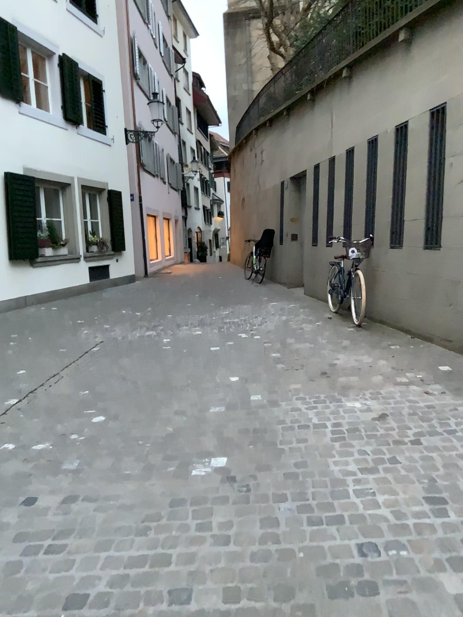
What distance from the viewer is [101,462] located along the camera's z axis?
2.94 m

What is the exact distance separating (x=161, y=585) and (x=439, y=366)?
3.07 metres

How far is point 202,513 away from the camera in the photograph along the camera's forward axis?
7.71 feet

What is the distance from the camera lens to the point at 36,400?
13.6 ft

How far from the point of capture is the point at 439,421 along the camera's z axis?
3160mm

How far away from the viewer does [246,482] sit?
261 centimetres

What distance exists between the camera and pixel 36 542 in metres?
2.21

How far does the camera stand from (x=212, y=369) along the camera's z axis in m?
4.76

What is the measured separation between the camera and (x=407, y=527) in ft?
6.98

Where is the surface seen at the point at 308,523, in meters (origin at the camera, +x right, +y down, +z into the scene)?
(0.34, 0.96, 2.21)

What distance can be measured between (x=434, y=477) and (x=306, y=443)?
75cm

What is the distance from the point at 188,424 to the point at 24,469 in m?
1.05

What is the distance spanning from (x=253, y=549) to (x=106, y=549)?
61cm

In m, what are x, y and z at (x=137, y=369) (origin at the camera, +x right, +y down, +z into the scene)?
(-0.89, 0.64, 4.92)

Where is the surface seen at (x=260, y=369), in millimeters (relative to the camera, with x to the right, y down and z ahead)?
(271, 607, 4641)

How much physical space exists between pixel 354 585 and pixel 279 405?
1891 mm

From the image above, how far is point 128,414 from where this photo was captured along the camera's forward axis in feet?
12.2
